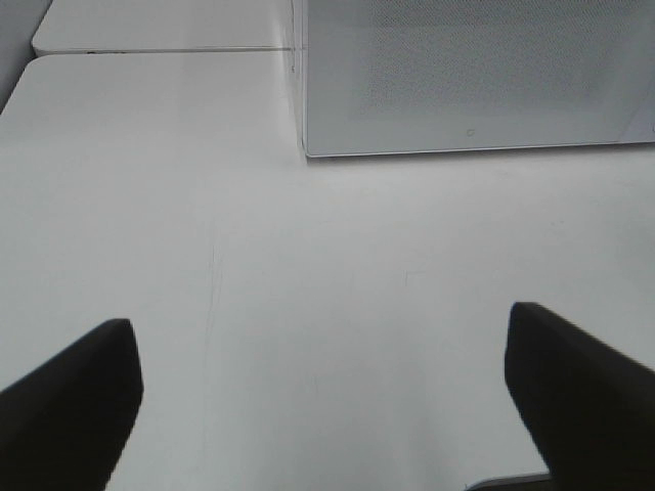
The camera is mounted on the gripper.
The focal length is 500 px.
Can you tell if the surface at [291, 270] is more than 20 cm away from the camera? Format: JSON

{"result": true}

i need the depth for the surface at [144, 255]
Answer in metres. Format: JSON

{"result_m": 0.466}

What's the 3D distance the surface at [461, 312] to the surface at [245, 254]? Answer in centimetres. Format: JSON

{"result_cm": 19.9}

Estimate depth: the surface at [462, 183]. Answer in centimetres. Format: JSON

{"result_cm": 53.4}

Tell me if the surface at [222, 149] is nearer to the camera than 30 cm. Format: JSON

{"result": false}

